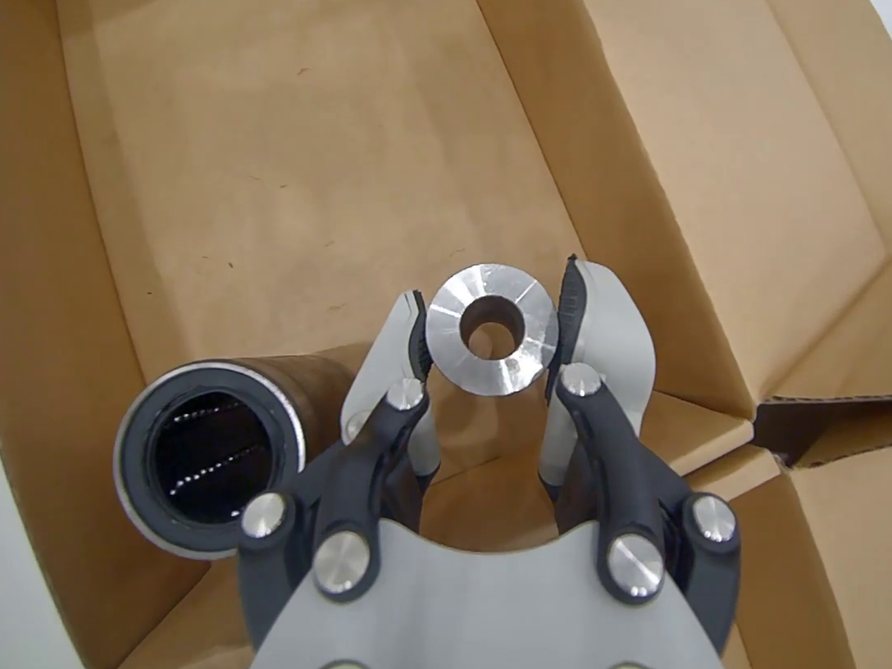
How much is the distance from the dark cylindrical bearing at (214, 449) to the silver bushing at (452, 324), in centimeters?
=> 7.7 centimeters
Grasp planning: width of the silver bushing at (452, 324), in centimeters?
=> 3.7 centimeters
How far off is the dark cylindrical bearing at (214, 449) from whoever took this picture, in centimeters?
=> 11.0 centimeters
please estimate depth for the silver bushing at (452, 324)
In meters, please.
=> 0.111 meters
